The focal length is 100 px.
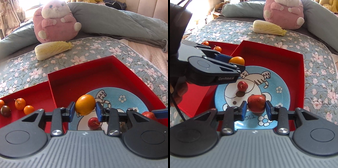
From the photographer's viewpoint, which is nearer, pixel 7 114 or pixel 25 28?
pixel 7 114

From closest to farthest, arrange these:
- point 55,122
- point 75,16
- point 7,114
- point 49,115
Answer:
point 55,122 → point 49,115 → point 7,114 → point 75,16

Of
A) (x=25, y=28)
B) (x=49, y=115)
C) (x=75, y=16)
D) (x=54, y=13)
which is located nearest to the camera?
(x=49, y=115)

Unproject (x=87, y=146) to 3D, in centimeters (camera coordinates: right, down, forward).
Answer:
(0.2, 3.4, 4.5)

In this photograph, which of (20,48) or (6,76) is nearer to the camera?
(6,76)

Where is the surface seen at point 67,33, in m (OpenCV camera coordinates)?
(-0.110, -0.321, 0.556)

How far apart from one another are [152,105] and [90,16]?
702mm

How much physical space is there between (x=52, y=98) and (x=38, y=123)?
22.8 cm

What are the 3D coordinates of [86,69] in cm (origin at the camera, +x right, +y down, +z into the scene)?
(0.8, -4.8, 31.8)

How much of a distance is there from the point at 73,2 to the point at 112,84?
29.75 inches

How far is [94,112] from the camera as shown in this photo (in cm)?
24.6

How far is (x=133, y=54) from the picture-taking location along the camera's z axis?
45.4 centimetres

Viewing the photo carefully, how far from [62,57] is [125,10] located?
163.3 cm

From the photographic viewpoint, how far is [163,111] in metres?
0.11

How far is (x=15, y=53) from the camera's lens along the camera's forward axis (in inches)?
22.43

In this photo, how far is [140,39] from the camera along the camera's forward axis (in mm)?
584

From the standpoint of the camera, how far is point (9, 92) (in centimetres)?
31.5

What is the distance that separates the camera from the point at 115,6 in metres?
1.14

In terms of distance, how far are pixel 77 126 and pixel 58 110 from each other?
127 mm

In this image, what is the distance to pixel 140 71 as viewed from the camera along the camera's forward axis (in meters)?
0.35

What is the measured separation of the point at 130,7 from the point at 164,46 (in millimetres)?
1213

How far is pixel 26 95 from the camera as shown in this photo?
29.3 centimetres
